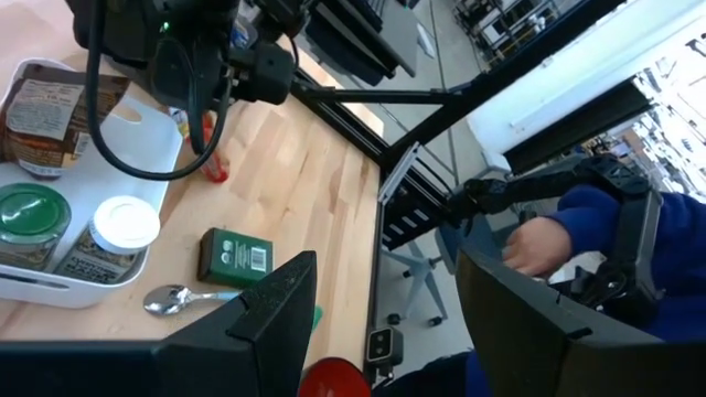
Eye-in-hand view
> Gripper needs to go left or right to reach the spice jar at pixel (108, 249)?
Left
> Gripper needs to go left or right to reach the packet at pixel (45, 137)?
Left
> Gripper needs to go left or right to reach the spoon?
Left
> In the end effector frame, what up/down move lines me up with the spoon?
Down by 161 millimeters
